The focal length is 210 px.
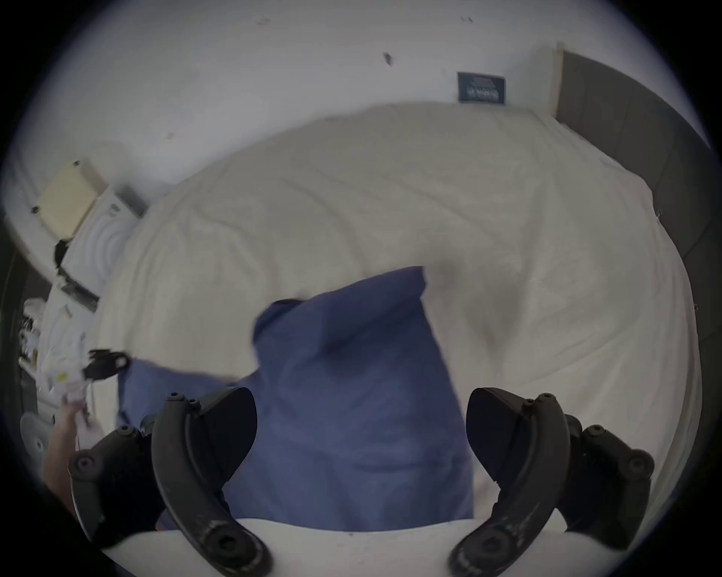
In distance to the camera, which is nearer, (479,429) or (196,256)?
(479,429)

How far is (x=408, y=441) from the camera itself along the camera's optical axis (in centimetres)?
13.4

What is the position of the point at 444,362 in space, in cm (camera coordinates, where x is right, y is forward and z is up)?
(6.7, 15.7, -5.9)

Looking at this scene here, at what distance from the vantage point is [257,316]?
22.2 cm

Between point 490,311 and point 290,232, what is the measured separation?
25.3cm

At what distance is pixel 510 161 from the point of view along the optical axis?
247mm

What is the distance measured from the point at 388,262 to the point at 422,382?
0.390ft

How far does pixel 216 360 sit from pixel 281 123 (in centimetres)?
79.9

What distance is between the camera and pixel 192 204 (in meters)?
0.449

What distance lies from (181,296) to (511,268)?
1.525 feet

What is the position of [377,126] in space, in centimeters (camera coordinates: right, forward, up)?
(3.7, 38.8, 36.5)

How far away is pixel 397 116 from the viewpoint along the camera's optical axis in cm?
40.3

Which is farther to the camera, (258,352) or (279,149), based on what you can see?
(279,149)

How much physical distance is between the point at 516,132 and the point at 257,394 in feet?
2.025

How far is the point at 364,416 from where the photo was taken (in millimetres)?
149

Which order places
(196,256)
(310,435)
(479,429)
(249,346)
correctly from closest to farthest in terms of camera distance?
1. (479,429)
2. (310,435)
3. (249,346)
4. (196,256)

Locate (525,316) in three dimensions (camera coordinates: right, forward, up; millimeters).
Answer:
(148, 154, -24)

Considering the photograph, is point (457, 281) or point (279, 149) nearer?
point (457, 281)

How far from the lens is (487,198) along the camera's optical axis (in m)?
0.222

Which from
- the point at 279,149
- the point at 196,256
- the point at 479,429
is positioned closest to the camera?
the point at 479,429

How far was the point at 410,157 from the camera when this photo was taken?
29.5 centimetres

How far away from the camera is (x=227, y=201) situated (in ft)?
1.241

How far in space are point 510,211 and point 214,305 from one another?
399mm
